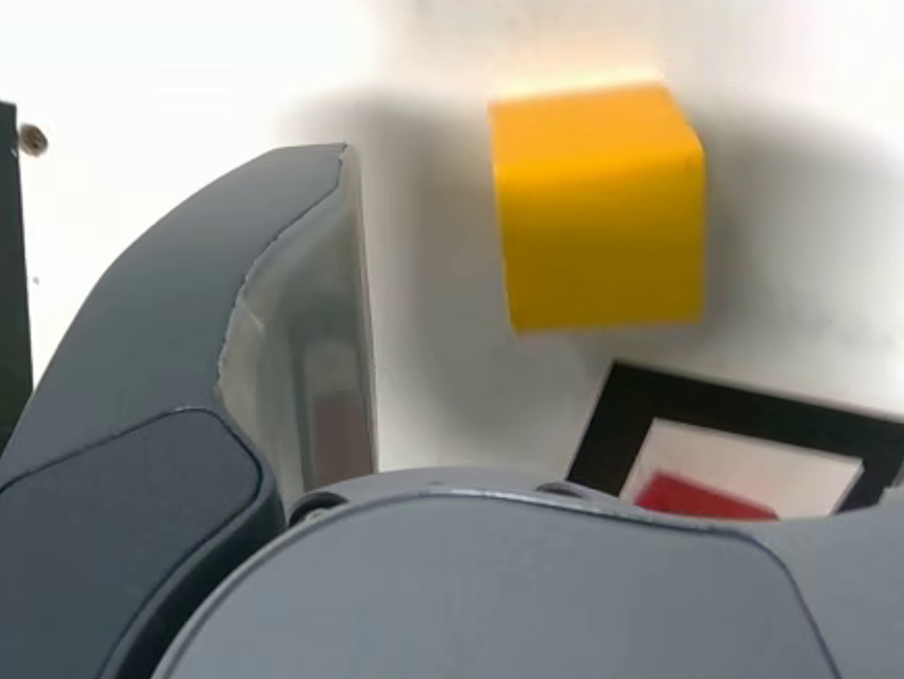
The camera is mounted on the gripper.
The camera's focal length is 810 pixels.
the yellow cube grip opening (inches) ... 1.6
